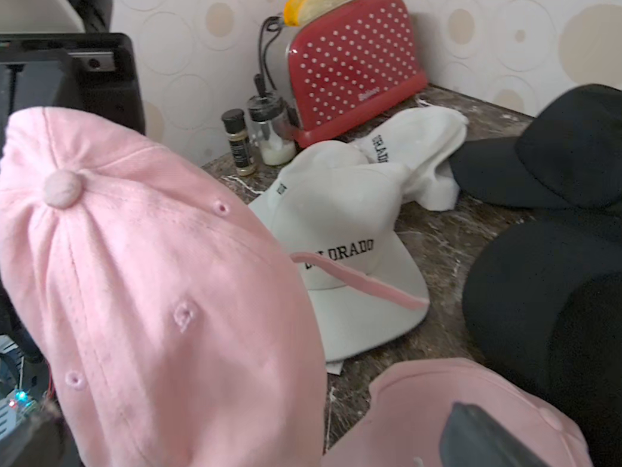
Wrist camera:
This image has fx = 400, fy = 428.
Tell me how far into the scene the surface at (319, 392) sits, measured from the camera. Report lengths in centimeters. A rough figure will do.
Relative to the camera, the surface at (319, 392) sits at a depth of 17 cm.
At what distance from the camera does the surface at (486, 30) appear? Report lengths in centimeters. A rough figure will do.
Relative to the camera, the surface at (486, 30) sits at a depth of 70 cm.
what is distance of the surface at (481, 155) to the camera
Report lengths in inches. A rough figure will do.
The camera is separated from the surface at (481, 155) by 22 in.
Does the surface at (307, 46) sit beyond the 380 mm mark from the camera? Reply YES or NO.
YES
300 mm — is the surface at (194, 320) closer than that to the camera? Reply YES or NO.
YES
